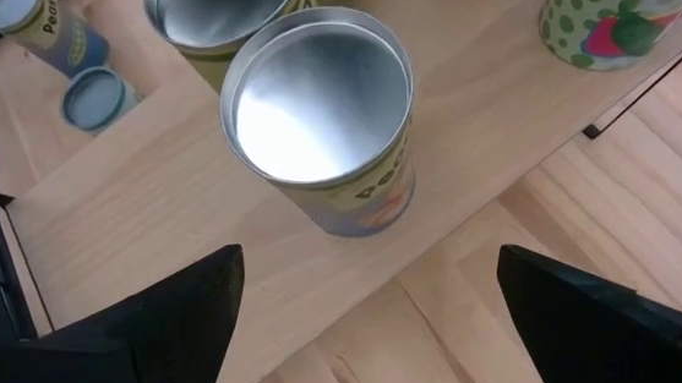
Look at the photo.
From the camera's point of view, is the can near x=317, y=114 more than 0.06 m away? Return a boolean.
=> True
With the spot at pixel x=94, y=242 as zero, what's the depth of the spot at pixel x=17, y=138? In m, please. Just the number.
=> 0.226
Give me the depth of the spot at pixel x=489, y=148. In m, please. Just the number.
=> 0.219
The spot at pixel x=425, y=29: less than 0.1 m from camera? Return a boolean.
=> False
